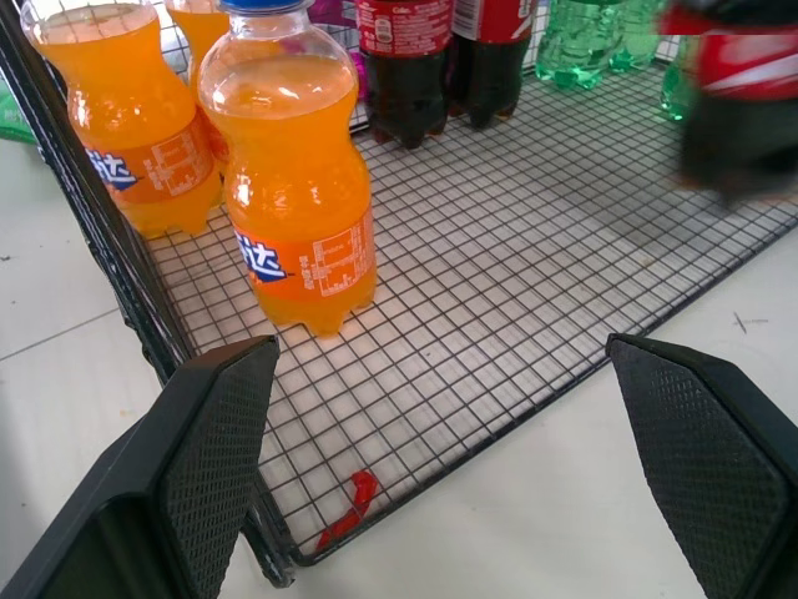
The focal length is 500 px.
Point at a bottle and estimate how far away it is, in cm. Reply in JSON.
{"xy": [278, 81], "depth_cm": 16.7}
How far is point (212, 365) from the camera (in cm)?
8.0
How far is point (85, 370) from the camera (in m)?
0.237
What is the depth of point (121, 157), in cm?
24.7
